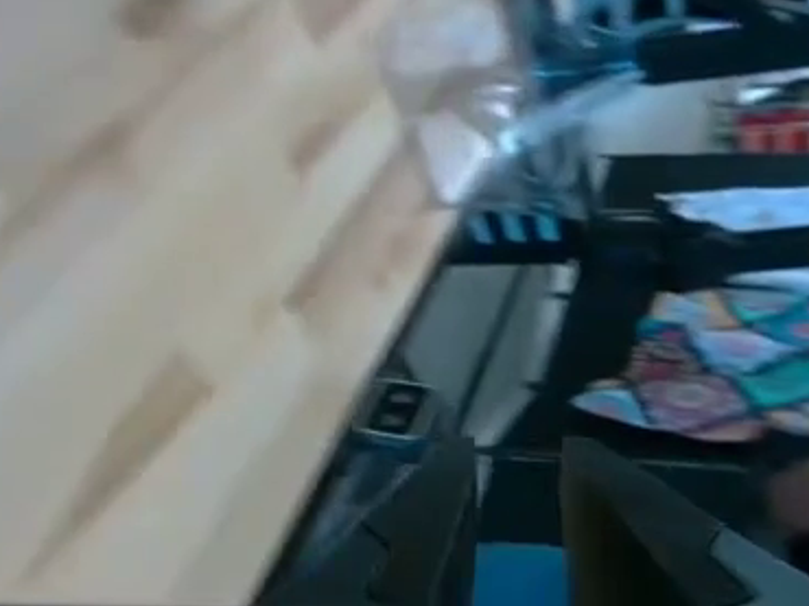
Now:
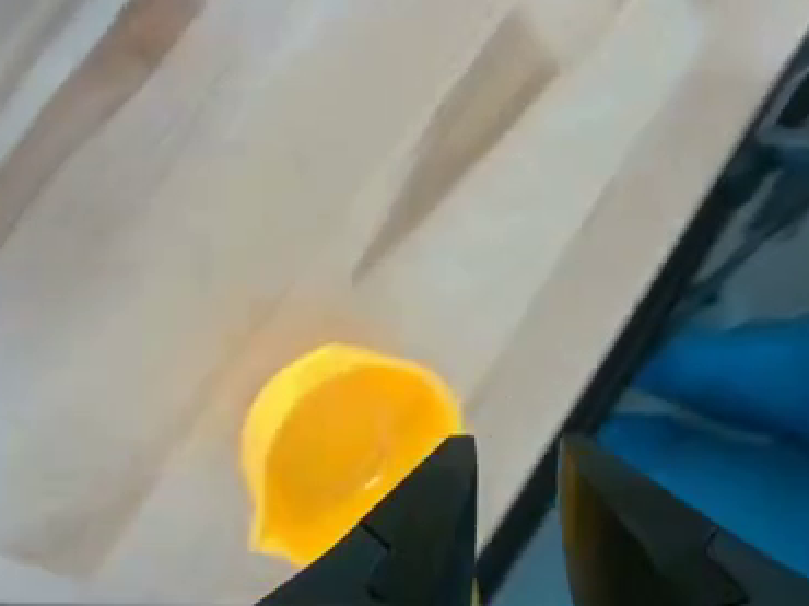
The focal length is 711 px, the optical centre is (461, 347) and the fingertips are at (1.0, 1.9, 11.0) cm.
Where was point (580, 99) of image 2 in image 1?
[223, 410]
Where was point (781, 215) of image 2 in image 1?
[371, 488]
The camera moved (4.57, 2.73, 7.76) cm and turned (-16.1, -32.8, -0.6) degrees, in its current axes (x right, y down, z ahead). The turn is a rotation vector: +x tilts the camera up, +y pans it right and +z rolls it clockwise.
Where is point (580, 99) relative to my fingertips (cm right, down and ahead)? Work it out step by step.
Same point in image 1: (223, 410)
Lens distortion: small
Without the rotation = (223, 410) rotated by (16.1, 32.8, 0.6) degrees = (645, 203)
Disparity in y = 203 − 99 = 104 px
Pixels from centre = 203 − 347 = -144 px
Depth = (focal length × move down − pixels from centre × move ahead) ÷ disparity = (711 × 2.73 − (-144) × 7.76) ÷ 104 = (1941.03 − (-1117.44)) ÷ 104 = 3058.47 ÷ 104 = 29.4 cm
Right of the camera = (x − centre x) × depth ÷ focal length = (580 − 461) × 29.4 ÷ 711 = 4.9 cm
Down from the camera = (y − centre y) × depth ÷ focal length = (99 − 347) × 29.4 ÷ 711 = -10.3 cm
From the fingertips = (right, down, depth) − fingertips = (4.9, -10.3, 29.4) − (1.0, 1.9, 11.0) = (3.9, -12.2, 18.4) cm
Between the fingers? no
